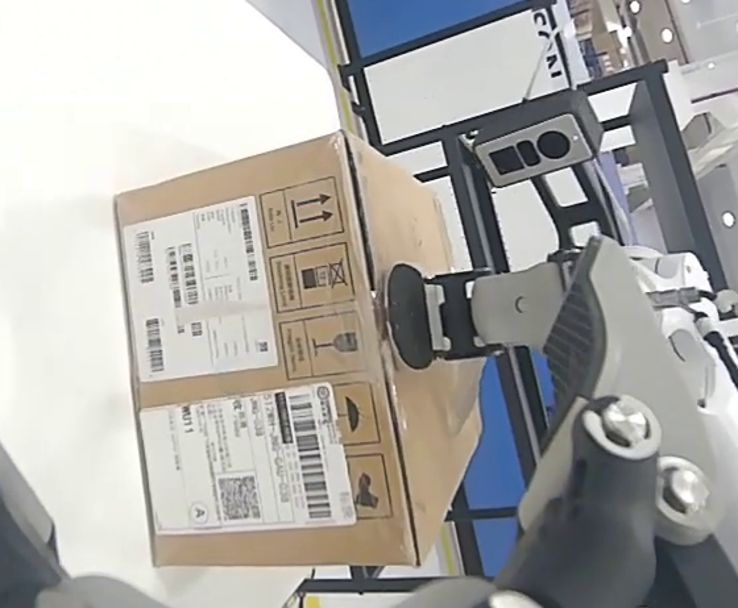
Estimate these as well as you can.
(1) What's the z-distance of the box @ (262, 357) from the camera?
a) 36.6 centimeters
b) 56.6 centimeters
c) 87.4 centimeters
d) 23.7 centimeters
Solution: a
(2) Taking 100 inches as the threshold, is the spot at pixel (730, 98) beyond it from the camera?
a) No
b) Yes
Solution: b
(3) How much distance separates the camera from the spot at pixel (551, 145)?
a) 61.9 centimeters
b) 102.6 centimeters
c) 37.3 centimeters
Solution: c
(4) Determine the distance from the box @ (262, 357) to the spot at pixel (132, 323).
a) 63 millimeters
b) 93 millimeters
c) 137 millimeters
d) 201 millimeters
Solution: b
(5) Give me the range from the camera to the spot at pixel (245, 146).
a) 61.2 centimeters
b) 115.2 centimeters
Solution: a
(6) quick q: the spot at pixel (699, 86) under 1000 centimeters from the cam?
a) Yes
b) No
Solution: a
